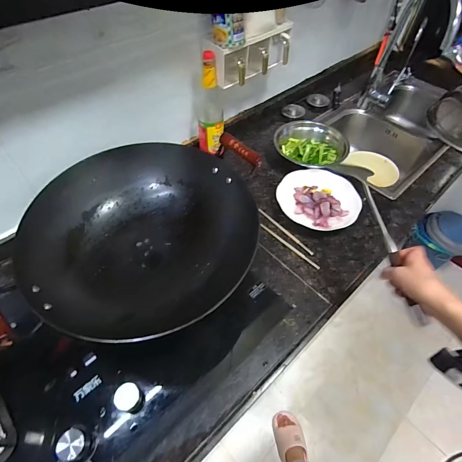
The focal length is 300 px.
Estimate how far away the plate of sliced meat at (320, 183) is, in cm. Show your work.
Endpoints: (275, 198), (361, 199)
Physical span ≈ 22.1 cm
Span in pixels = √((361 - 275)² + (199 - 198)²) = 86 px
Depth = focal length × physical span / span in pixels = 300 × 22.1 / 86 = 77.1 cm
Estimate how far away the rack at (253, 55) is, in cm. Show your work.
Endpoints: (202, 49), (292, 28)
Physical span ≈ 23.2 cm
Span in pixels = √((292 - 202)² + (49 - 28)²) = 92 px
Depth = focal length × physical span / span in pixels = 300 × 23.2 / 92 = 75.7 cm
